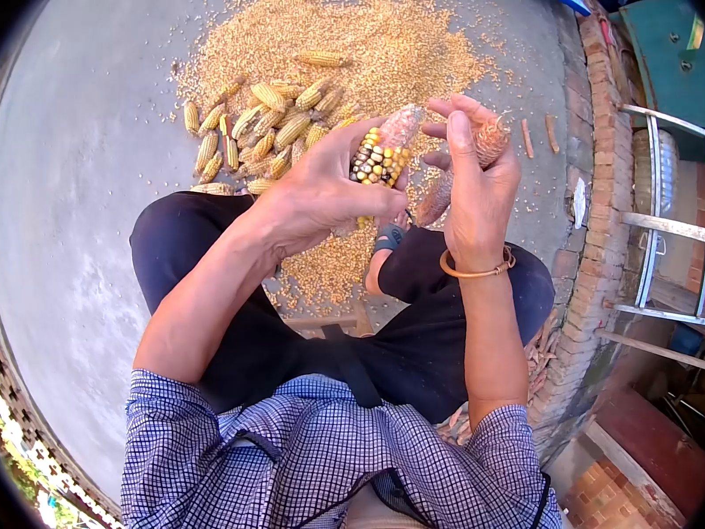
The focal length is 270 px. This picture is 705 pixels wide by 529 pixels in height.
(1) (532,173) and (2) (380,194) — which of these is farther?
(1) (532,173)

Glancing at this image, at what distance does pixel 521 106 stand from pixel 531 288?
745 millimetres

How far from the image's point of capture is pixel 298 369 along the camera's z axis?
363 mm

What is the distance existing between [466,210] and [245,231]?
6.33 inches

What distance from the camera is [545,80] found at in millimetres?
611

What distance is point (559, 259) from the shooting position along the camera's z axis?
2.641 feet

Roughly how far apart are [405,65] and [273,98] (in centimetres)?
35.0

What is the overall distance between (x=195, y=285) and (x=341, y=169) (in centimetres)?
14.9

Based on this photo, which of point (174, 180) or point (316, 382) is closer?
point (316, 382)

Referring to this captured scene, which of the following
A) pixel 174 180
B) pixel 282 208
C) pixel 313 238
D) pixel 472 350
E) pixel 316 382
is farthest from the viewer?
pixel 174 180

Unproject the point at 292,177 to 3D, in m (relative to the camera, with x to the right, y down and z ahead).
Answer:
(-0.041, -0.059, 0.175)

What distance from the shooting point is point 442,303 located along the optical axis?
381 millimetres

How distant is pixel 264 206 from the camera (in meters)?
0.175

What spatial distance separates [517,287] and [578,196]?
85.8 centimetres

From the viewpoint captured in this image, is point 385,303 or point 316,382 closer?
point 316,382

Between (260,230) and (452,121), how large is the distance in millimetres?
159

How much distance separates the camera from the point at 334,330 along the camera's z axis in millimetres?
434

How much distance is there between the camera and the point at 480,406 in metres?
0.291

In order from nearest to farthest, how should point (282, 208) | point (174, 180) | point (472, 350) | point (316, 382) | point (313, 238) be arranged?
point (282, 208) → point (313, 238) → point (472, 350) → point (316, 382) → point (174, 180)

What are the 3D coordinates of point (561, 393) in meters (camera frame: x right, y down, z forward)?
(0.960, 0.606, 0.875)

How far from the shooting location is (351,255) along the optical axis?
0.734m

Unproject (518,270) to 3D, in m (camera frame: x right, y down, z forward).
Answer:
(0.204, 0.008, 0.290)

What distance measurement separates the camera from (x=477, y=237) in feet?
0.608
